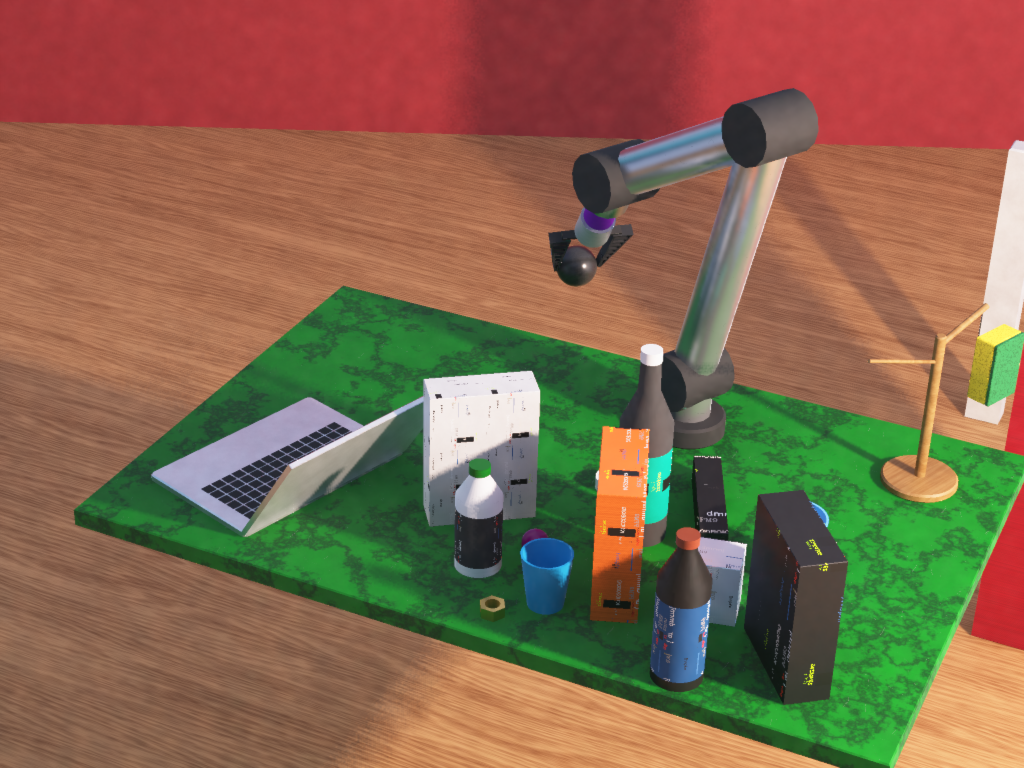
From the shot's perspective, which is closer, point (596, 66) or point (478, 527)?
point (478, 527)

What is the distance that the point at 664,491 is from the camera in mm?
2744

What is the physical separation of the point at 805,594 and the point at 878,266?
9.900 ft

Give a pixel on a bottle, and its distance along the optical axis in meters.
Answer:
(681, 616), 2.442 meters

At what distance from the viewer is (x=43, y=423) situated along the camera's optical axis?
4.503m

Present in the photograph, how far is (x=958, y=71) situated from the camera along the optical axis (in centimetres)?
587.2

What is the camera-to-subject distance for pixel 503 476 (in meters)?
2.787

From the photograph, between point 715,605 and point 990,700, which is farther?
point 990,700

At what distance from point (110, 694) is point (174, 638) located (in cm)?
19.7

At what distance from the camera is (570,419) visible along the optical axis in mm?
3070

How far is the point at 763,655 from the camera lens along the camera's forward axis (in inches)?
100.30

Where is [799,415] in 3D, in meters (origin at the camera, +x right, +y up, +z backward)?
(0.455, -0.050, -3.097)

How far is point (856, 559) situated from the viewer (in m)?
2.764

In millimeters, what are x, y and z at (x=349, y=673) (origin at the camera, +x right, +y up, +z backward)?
(-312, -555, -3754)

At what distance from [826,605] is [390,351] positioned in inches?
41.93

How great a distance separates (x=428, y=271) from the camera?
520.4cm

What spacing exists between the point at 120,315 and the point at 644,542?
2511 mm

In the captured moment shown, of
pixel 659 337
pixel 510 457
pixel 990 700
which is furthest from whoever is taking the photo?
pixel 659 337
